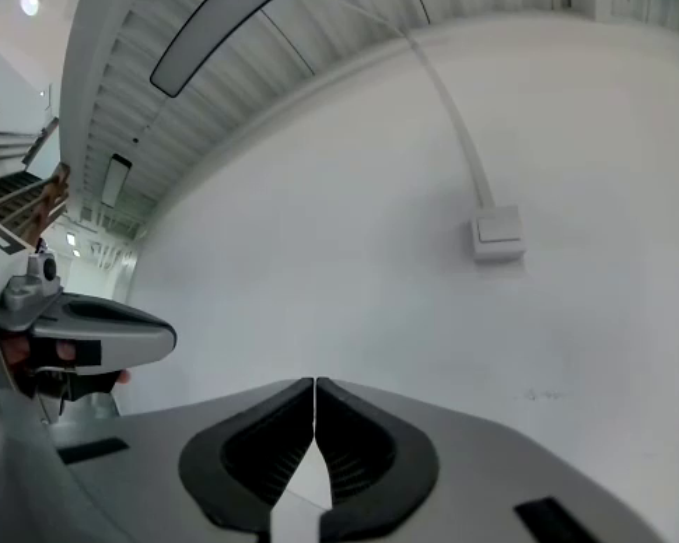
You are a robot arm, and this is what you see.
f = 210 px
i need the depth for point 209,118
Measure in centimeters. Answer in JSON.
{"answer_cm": 124.6}
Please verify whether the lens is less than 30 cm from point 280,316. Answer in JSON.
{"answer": false}
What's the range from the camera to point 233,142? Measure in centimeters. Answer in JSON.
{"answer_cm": 120.1}
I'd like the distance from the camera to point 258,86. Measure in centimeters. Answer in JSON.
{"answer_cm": 106.7}
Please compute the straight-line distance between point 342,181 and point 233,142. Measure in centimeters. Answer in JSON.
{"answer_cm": 113.6}
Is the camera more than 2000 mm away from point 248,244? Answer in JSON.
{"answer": false}
